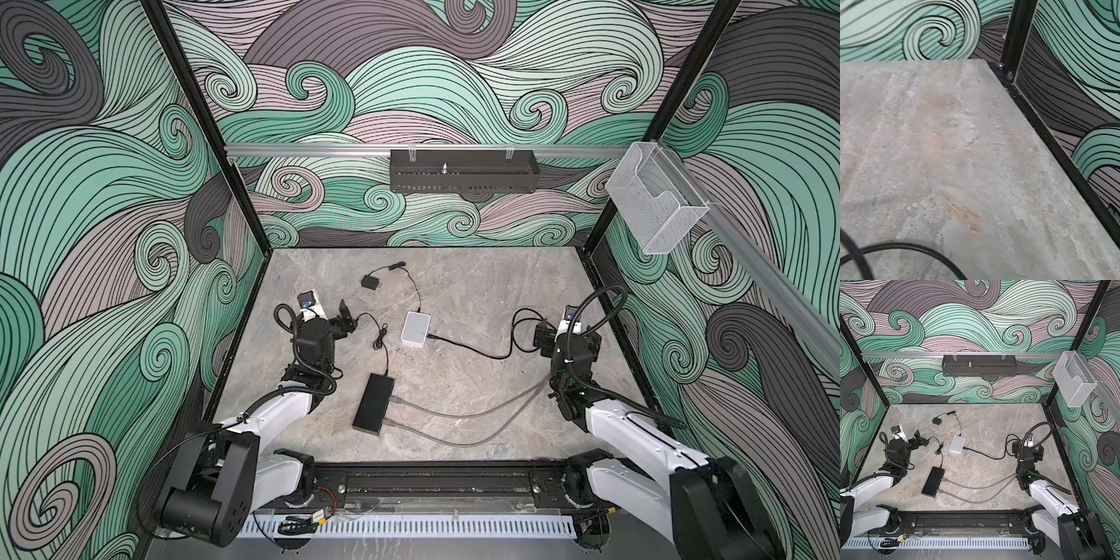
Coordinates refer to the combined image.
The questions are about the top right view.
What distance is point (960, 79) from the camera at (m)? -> 0.495 meters.
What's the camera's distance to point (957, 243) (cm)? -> 28.4 centimeters.
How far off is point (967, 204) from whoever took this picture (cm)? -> 32.0 centimeters.
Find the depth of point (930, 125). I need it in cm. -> 39.9 centimeters.
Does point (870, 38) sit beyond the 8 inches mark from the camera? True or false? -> True.
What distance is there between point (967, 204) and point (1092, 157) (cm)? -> 21.9 centimeters.
